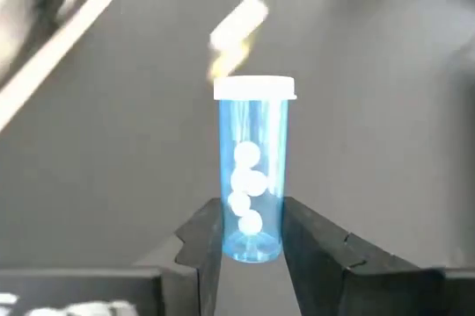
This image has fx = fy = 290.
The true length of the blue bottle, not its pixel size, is 6 cm.
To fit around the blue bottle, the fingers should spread 2 cm.
